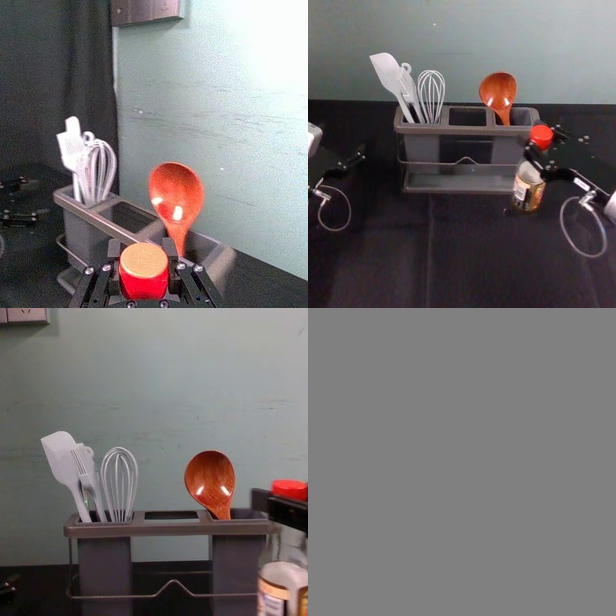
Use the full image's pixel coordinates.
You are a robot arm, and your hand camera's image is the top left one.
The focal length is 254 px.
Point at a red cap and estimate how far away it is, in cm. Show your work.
Pixel: (144, 270)
Endpoints: (119, 271), (168, 271)
Apparent size = 168 − 119 = 49 px
Physical size ≈ 2.4 cm
Distance = focal length × physical size / apparent size = 254 × 2.4 / 49 = 12.4 cm
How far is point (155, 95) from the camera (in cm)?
87.5
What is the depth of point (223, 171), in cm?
78.4
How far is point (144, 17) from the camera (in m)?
0.78
